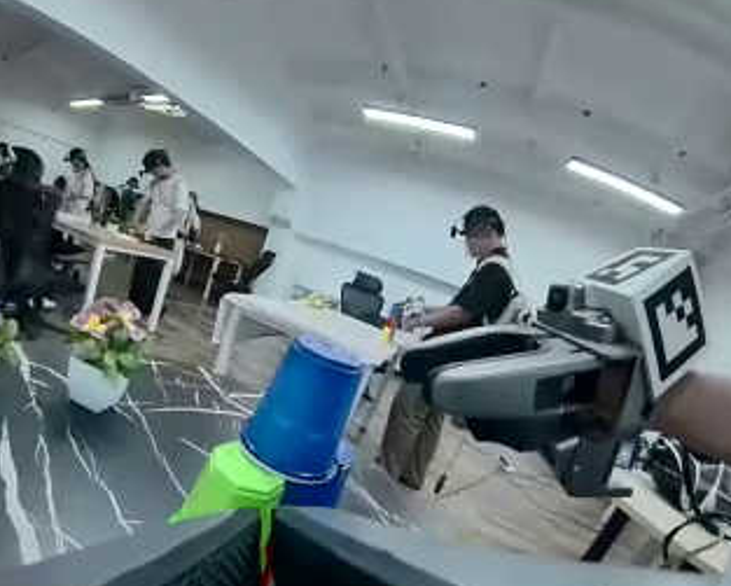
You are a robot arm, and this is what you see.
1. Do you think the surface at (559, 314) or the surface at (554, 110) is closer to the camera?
Looks like the surface at (559, 314).
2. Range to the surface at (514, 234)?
4.57 m from the camera.
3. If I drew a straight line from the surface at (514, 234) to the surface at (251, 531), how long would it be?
Roughly 4.95 m in a straight line.
